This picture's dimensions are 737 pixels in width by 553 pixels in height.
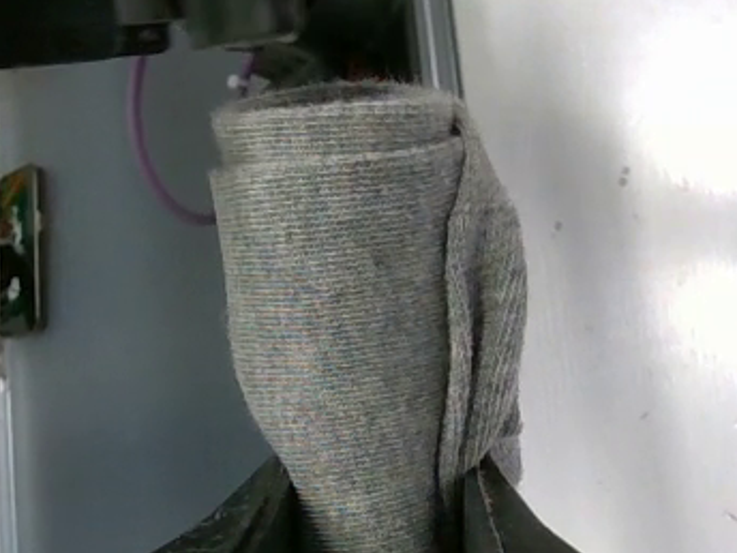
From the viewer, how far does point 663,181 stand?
1.292 ft

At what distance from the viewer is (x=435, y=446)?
0.412 feet

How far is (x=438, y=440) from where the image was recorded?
12.6cm

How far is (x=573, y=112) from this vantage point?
43.1 centimetres

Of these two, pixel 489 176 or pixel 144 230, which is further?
pixel 144 230

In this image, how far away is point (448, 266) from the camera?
0.122 metres

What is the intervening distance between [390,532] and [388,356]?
2.6cm

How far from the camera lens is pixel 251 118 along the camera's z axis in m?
0.121

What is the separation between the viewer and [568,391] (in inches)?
16.20

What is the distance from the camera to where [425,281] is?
0.121m

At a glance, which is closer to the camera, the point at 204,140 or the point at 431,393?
the point at 431,393

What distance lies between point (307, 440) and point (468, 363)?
2.6cm

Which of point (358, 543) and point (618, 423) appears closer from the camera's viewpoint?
point (358, 543)

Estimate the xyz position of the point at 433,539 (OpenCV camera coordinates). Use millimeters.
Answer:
(8, 31, 97)

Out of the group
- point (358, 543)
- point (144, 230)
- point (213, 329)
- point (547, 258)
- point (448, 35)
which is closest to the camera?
point (358, 543)

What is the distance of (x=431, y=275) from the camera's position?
0.398ft

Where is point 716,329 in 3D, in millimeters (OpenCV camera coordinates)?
(155, 23, 368)

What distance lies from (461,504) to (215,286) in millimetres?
490

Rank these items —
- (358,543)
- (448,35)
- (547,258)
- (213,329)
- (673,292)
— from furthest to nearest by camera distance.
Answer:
(213,329) > (448,35) > (547,258) > (673,292) > (358,543)

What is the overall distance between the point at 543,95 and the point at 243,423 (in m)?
0.285

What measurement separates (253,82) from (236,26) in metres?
0.453

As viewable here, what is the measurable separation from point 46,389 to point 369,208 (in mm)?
689

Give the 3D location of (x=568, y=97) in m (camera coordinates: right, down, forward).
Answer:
(0.102, -0.090, 0.433)
